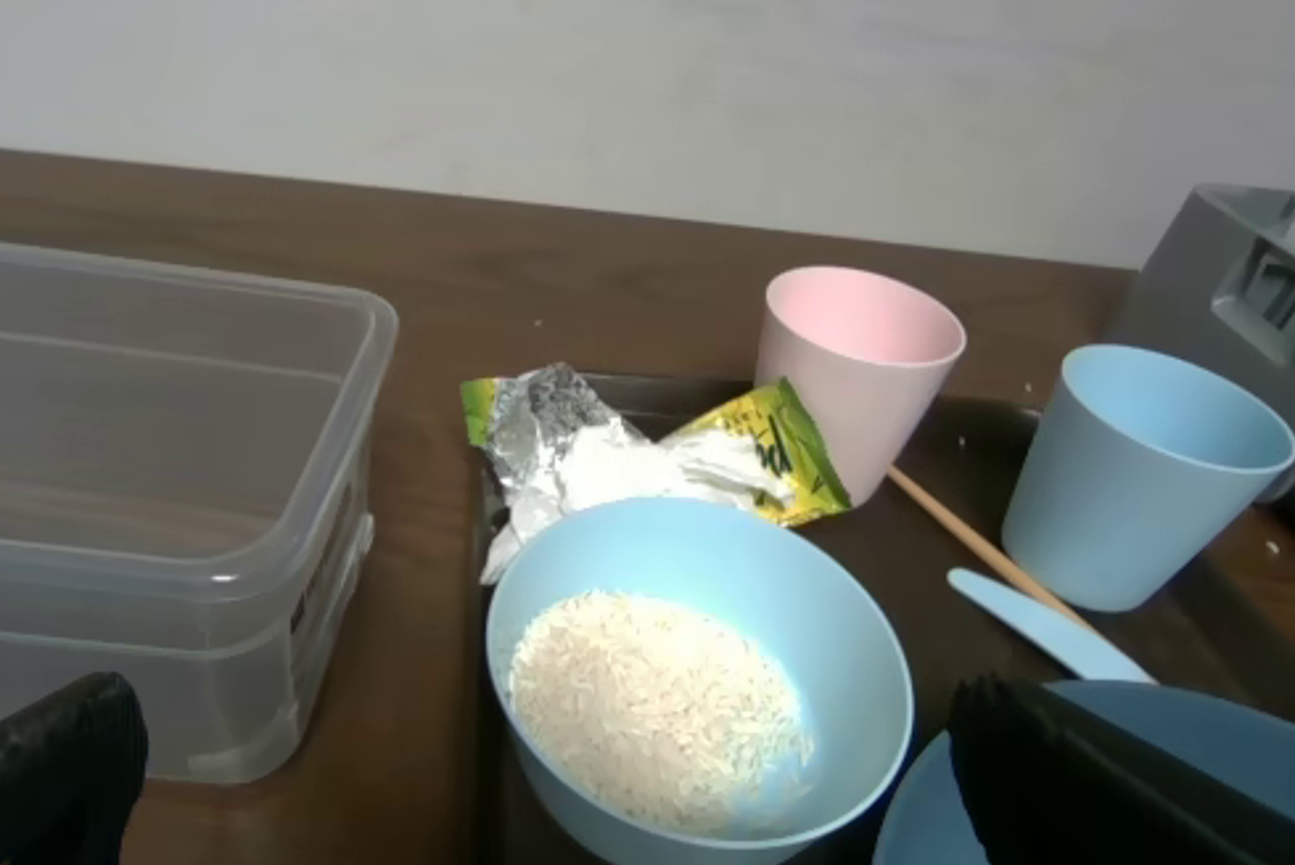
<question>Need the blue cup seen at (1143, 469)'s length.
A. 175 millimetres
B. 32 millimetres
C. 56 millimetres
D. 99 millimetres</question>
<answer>D.</answer>
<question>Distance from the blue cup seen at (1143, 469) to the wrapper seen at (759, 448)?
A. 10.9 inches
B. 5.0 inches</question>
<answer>B.</answer>
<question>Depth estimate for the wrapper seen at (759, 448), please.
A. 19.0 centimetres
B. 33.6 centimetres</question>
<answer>B.</answer>
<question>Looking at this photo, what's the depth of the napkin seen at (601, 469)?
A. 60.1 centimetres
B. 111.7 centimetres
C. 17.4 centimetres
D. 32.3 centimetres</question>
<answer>D.</answer>
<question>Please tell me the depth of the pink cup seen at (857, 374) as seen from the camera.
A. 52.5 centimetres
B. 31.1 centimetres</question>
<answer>B.</answer>
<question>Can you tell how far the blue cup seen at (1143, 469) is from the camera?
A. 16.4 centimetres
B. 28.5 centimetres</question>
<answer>B.</answer>
